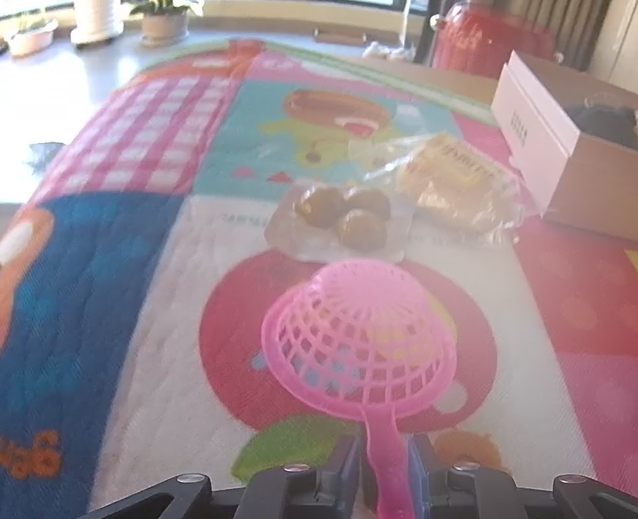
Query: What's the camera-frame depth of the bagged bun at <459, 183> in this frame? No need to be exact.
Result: 0.25 m
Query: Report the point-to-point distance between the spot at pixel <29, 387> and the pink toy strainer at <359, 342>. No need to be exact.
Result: 0.13 m
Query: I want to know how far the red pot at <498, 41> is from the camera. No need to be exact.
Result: 0.88 m
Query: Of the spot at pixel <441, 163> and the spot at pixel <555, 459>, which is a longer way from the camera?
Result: the spot at pixel <441, 163>
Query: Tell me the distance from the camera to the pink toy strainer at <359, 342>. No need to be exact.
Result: 0.16 m
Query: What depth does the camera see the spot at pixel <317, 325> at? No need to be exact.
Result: 0.16 m
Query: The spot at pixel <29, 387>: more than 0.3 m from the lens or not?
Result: no
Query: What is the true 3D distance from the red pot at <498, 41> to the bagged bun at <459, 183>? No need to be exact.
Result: 0.80 m
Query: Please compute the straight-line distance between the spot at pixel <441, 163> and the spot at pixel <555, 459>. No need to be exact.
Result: 0.17 m
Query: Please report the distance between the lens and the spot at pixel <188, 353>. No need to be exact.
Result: 0.19 m
